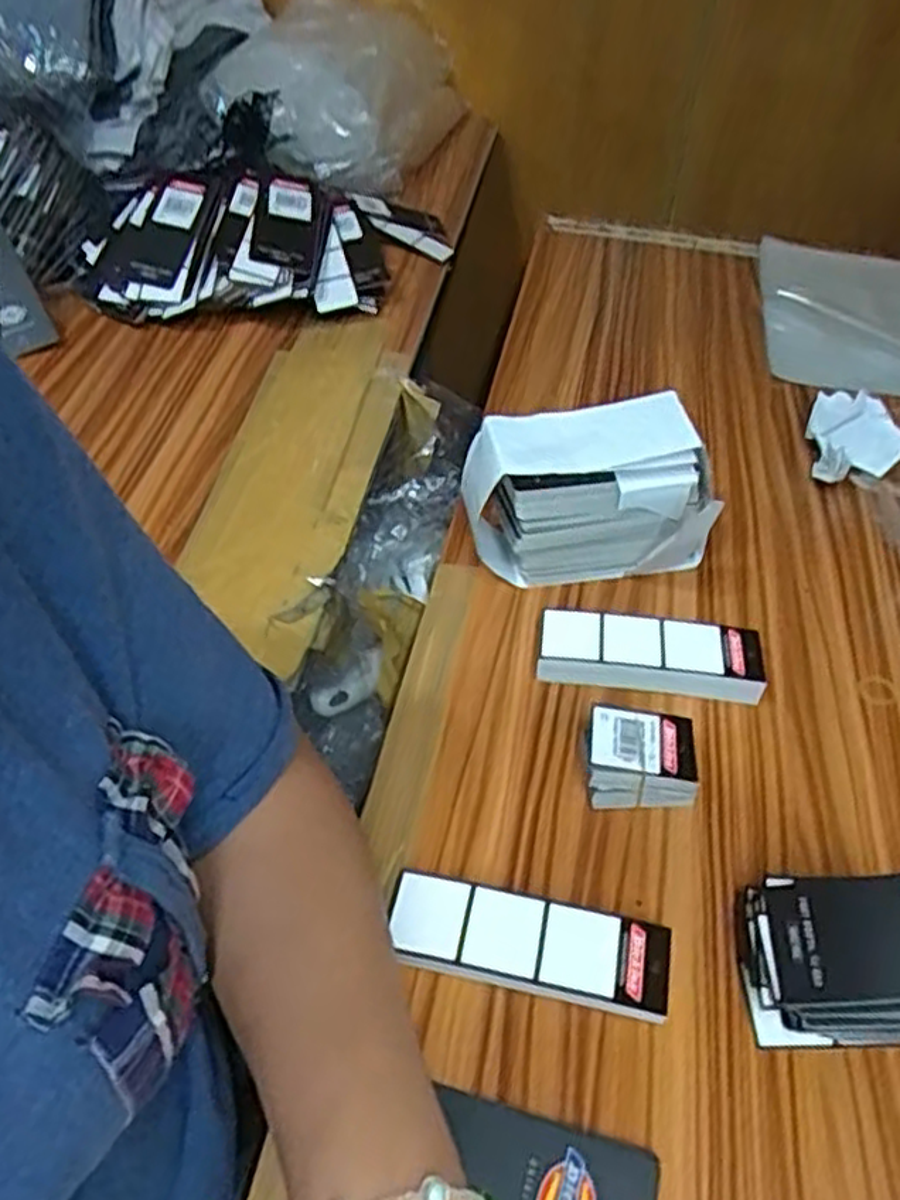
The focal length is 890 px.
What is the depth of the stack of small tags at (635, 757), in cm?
43.9
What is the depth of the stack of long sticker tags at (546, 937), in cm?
38.2
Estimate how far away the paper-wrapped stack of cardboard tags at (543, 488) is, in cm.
52.0
